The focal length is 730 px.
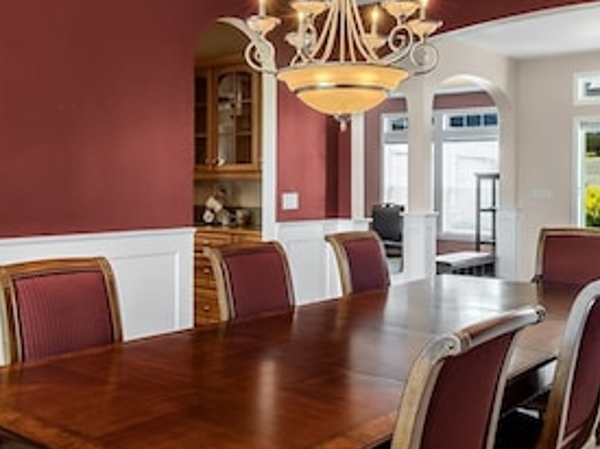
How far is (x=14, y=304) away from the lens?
221 centimetres

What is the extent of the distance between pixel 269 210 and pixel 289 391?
334 cm

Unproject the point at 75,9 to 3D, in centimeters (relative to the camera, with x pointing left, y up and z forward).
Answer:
(116, 111, 366)

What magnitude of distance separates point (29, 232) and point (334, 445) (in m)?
2.49

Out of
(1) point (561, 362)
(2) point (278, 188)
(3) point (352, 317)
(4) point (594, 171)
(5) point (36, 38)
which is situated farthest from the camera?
(4) point (594, 171)

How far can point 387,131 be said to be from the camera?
10.7 meters

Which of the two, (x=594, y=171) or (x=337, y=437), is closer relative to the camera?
(x=337, y=437)

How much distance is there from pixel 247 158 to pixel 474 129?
18.8ft

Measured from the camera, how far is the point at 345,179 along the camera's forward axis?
5.66 meters

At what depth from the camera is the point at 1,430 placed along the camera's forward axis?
62.0 inches

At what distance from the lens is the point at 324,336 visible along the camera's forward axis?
8.06 ft

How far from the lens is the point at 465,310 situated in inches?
115

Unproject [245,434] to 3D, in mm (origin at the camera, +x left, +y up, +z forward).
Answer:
(116, -437, 1555)

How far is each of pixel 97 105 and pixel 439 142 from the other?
764 centimetres

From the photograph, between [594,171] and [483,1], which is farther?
[594,171]

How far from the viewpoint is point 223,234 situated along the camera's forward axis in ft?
19.1

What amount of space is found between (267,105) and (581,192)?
4.54 m

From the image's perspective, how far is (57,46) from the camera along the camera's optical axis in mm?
3588

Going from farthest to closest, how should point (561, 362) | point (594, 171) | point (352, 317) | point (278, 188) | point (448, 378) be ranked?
point (594, 171) > point (278, 188) > point (352, 317) > point (561, 362) > point (448, 378)

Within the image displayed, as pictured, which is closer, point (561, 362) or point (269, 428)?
point (269, 428)

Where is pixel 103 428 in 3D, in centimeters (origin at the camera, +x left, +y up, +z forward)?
(42, -43, 157)

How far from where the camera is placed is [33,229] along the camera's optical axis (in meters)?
3.54

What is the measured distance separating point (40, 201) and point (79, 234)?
0.29 metres
